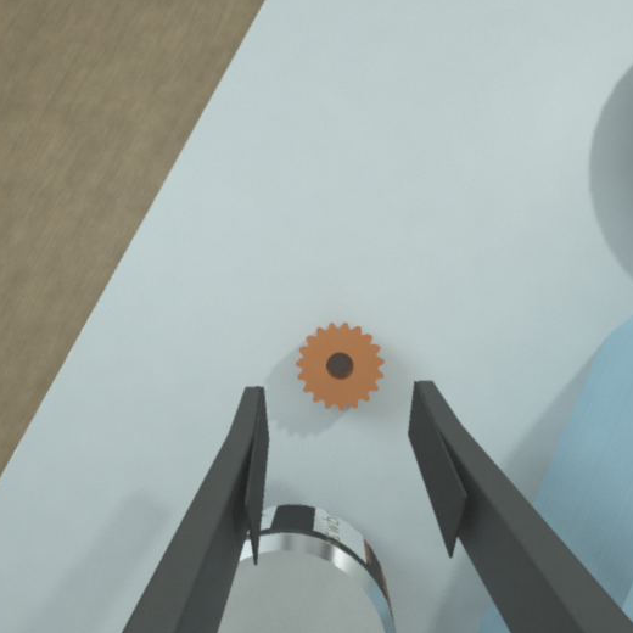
Query: Measure how far the can at (307,592) and the gear at (340,386) are from each other. Answer in a sentence.
Result: The real-world distance between the can at (307,592) and the gear at (340,386) is approximately 7.9 cm.
Query: Measure how far the spot at (615,626) and the spot at (354,369) are from each other. Answer in a sentence.
Result: The real-world distance between the spot at (615,626) and the spot at (354,369) is approximately 11.0 cm.
Query: Measure how far the spot at (538,123) and the spot at (508,315) are from each other. Answer in a sentence.
Result: The real-world distance between the spot at (538,123) and the spot at (508,315) is approximately 9.4 cm.
